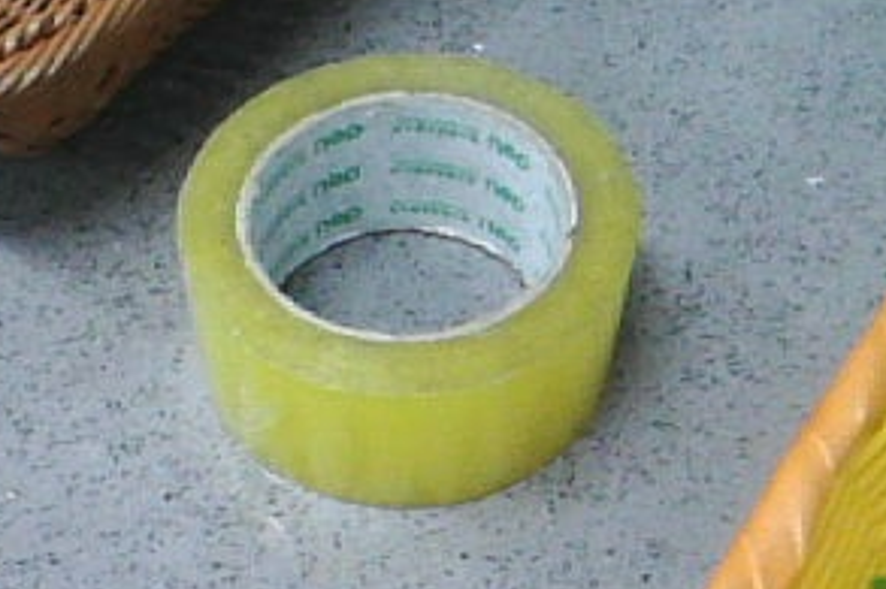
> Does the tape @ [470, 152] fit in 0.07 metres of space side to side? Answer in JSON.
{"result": false}
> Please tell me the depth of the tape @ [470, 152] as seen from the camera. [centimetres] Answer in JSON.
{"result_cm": 39.1}
